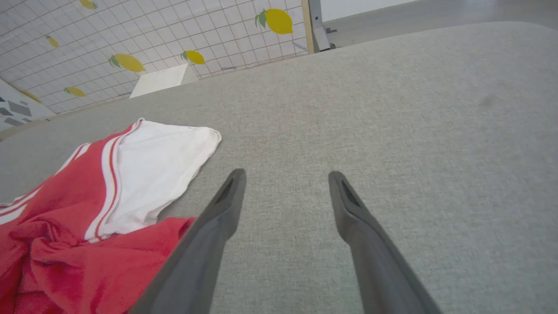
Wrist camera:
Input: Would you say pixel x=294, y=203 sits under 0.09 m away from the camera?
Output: no
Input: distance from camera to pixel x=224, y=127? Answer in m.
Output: It's roughly 0.252 m from the lens.
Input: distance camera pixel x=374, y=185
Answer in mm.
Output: Close to 173 mm.
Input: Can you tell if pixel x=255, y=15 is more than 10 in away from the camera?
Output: yes
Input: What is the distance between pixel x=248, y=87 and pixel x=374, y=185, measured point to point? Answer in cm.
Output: About 20.6 cm.
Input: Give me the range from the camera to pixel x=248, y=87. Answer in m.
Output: Estimated at 0.294 m.
